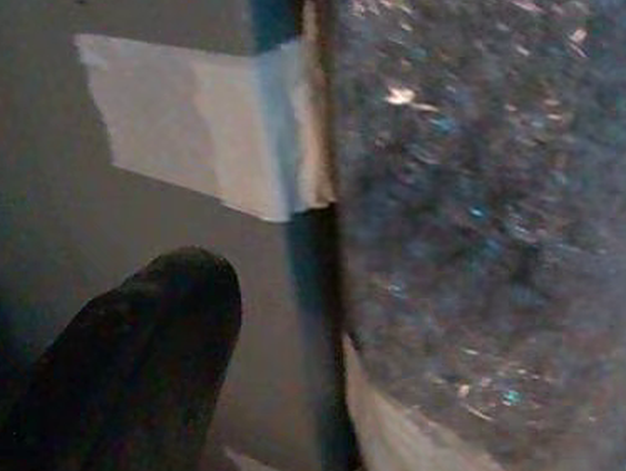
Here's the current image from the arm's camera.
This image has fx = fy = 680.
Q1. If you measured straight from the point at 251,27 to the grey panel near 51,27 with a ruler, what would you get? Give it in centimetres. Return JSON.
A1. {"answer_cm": 5.9}

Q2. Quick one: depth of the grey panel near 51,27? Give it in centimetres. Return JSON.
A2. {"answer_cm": 16.1}

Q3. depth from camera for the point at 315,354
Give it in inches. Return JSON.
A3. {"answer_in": 6.6}

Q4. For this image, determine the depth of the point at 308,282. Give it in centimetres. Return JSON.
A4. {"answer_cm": 15.5}

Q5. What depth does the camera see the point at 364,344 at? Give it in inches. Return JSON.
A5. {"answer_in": 5.6}

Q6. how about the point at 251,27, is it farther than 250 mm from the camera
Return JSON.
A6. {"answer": false}

